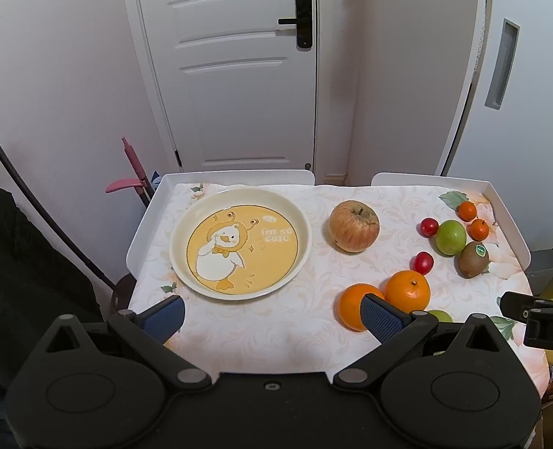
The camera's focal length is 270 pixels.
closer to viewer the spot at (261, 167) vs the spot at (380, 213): the spot at (380, 213)
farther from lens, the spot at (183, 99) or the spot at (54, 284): the spot at (183, 99)
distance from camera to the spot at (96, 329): 7.8 centimetres
